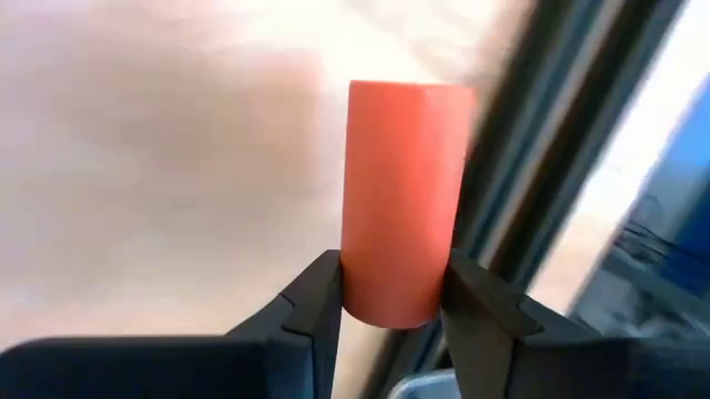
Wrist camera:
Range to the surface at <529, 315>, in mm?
Maybe 65 mm.

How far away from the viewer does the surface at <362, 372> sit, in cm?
Somewhere near 20.8 cm.

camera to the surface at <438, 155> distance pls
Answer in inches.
I'd say 3.1 in.

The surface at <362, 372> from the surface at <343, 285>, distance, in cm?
It comes to 13.8 cm.

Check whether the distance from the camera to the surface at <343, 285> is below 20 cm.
Yes.

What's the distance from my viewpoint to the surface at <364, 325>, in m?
It's about 0.195 m away.

